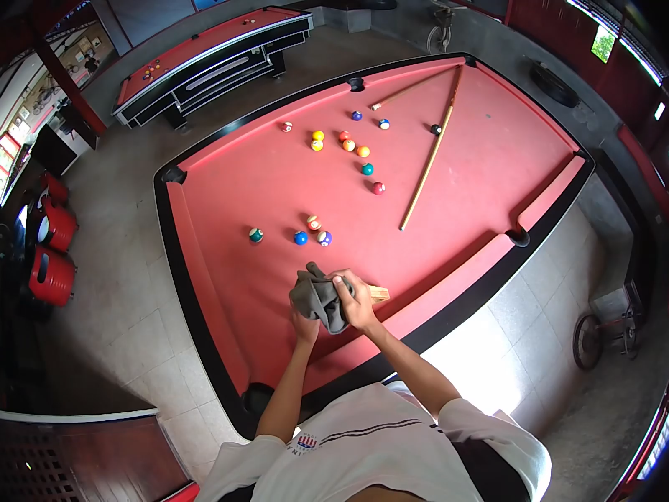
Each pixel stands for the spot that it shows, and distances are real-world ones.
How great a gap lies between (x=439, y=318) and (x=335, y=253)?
0.369 meters

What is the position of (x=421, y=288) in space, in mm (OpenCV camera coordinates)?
(259, 109, 724)

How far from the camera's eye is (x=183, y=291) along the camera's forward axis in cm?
73.0

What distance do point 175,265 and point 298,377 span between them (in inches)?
22.92

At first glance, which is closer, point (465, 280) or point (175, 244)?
point (465, 280)

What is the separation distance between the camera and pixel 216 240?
842mm

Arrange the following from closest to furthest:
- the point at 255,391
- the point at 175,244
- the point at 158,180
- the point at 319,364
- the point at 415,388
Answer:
1. the point at 415,388
2. the point at 319,364
3. the point at 255,391
4. the point at 175,244
5. the point at 158,180

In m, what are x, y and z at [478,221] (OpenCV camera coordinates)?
(0.504, -0.103, 0.794)

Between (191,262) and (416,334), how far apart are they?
0.737 meters

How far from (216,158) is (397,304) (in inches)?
35.35

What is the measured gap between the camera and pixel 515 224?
0.769 m

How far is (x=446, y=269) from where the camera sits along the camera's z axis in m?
0.746

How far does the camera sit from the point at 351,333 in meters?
0.661

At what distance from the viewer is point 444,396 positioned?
40.3 cm

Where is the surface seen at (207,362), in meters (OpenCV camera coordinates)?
(-0.373, 0.331, 0.641)

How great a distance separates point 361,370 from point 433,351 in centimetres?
76.9

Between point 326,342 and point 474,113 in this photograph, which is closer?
point 326,342

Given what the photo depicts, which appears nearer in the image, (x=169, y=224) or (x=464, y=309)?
(x=464, y=309)

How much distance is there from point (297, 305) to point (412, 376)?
10.74 inches

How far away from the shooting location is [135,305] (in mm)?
1532

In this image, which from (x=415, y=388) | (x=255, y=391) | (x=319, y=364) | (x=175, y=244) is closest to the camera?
(x=415, y=388)

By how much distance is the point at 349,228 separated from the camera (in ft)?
2.665

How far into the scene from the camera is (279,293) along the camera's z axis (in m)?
0.743
